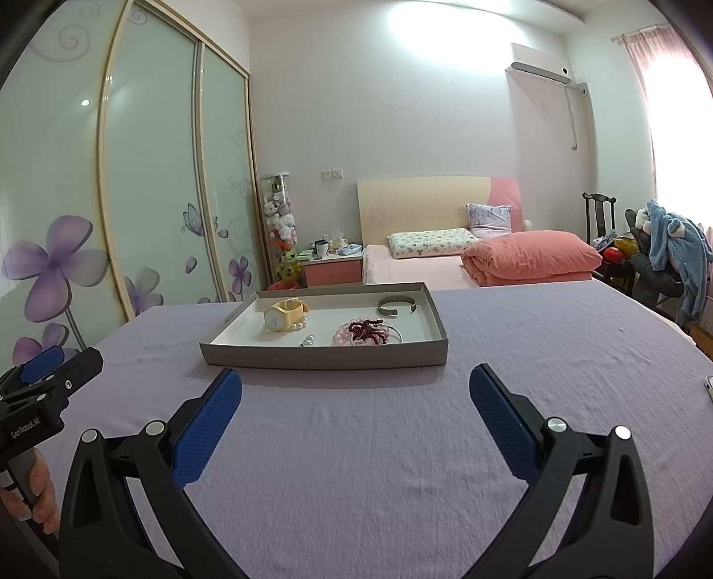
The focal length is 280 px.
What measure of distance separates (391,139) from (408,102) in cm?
40.0

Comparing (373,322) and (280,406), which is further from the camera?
(373,322)

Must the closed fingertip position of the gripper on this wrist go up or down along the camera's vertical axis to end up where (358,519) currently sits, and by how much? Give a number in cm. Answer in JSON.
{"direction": "down", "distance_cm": 12.3}

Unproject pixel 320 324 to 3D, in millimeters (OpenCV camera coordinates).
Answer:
(-58, 57, 438)

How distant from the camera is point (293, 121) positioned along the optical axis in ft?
6.643

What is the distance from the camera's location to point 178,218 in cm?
120.8

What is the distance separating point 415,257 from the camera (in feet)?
6.149

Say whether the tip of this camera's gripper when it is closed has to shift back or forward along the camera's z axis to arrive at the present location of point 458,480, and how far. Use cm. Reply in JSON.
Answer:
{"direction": "forward", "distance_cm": 3.1}

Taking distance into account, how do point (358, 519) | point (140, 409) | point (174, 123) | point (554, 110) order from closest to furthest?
point (358, 519) < point (140, 409) < point (174, 123) < point (554, 110)

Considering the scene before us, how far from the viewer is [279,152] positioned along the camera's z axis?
6.943ft

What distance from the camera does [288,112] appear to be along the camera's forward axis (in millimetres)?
1996

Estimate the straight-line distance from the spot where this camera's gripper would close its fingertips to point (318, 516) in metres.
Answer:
0.128

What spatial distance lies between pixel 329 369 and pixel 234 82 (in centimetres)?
244.2

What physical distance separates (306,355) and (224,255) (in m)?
1.620

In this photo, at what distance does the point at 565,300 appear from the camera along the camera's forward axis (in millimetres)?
411

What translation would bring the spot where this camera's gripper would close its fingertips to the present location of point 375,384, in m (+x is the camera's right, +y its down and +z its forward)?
(0.020, 0.067, 0.160)

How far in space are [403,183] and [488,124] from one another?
1022 millimetres

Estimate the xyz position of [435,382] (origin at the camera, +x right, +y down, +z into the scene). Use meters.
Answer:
(0.085, 0.101, 0.278)

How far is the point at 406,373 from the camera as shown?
29.9 centimetres

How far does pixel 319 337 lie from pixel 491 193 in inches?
89.41

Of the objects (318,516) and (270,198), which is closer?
(318,516)

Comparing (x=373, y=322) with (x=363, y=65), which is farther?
(x=363, y=65)

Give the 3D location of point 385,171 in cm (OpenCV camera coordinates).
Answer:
(23.8, -98.1, 215.0)

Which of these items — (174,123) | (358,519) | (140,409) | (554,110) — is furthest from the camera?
(554,110)

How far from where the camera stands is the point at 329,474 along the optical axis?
0.182 m

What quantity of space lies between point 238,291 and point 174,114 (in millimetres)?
1281

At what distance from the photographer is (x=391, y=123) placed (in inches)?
79.03
